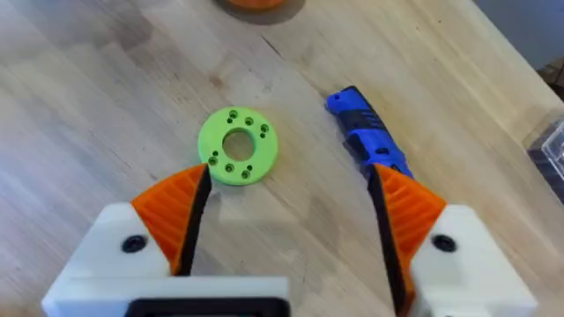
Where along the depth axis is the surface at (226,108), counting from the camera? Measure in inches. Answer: 14.1 in.
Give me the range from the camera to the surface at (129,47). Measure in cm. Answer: 36.0 cm.
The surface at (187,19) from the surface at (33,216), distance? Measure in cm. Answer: 26.4 cm.
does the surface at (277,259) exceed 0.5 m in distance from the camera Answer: No.
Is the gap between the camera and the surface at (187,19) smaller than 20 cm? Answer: No.
